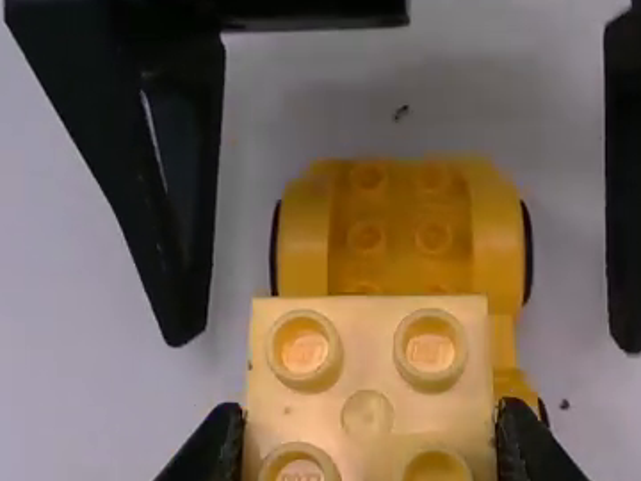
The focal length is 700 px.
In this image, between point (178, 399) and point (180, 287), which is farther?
point (178, 399)

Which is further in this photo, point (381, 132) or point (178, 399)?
point (381, 132)

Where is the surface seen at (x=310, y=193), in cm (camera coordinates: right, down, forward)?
(-0.2, -1.1, 16.4)

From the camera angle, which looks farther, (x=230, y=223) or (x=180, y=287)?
(x=230, y=223)

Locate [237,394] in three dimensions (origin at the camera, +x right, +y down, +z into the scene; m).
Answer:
(-0.020, 0.037, 0.176)

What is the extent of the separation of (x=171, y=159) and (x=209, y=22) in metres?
0.035

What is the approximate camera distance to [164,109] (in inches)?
6.67

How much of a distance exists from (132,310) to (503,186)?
0.101 meters

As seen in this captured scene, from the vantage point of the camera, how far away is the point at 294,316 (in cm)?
9.3

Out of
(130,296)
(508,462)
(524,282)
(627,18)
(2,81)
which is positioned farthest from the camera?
(2,81)

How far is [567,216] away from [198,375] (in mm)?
105

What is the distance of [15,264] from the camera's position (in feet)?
0.650

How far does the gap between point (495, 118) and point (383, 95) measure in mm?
35

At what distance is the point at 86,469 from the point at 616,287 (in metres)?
0.128

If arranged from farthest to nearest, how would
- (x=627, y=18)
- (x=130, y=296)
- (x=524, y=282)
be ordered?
(x=130, y=296) > (x=524, y=282) > (x=627, y=18)

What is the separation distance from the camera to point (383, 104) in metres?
0.208

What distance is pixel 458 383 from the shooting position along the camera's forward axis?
8.9 centimetres

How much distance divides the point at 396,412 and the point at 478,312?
1.7cm

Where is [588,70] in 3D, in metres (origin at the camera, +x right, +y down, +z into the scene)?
(0.082, -0.052, 0.206)

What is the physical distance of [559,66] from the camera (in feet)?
0.682

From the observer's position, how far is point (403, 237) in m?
0.163

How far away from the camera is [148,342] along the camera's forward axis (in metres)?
0.185

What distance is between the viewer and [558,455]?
0.076 meters
